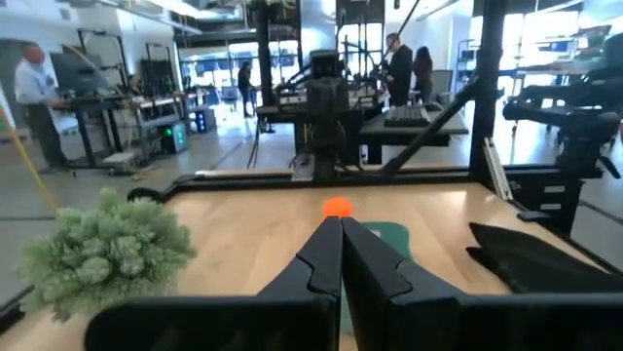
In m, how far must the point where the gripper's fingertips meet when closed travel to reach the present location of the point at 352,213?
0.494

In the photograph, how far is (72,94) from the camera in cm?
345.5

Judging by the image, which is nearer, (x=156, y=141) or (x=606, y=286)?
(x=606, y=286)

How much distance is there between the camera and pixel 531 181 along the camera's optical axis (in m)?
0.725

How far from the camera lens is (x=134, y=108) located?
3.749m

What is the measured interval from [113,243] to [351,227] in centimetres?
27.2

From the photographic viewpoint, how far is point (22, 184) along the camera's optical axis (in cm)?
349.1

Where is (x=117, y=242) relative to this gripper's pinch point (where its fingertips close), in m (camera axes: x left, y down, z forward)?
(0.188, 0.039, 0.174)

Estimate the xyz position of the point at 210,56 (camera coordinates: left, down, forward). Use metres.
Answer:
(1.565, -1.853, 4.753)

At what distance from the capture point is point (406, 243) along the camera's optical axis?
39.3 centimetres

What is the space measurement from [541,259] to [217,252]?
44.5cm

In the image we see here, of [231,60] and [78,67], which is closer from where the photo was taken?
[78,67]

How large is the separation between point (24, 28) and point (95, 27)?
789 millimetres

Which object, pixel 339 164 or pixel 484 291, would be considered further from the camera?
pixel 339 164

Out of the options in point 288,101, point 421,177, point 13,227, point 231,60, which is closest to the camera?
point 288,101

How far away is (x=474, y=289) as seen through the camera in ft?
1.220

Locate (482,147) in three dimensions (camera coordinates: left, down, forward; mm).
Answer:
(-377, -69, 703)

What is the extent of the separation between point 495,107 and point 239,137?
449.8 cm

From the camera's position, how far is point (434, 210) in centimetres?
59.4

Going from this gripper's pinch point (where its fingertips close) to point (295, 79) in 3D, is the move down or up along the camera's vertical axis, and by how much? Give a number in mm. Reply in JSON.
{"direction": "up", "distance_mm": 207}

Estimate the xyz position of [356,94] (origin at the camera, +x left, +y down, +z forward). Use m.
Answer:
(-0.081, -0.160, 0.596)

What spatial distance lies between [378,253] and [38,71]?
190.72 inches

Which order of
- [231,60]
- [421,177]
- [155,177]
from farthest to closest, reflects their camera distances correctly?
[231,60]
[155,177]
[421,177]

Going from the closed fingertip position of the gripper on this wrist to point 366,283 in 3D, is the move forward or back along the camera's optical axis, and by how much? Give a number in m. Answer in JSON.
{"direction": "back", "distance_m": 0.036}

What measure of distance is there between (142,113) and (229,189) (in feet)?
13.462

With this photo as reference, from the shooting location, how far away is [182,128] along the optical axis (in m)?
4.479

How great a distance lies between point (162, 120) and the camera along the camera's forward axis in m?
4.193
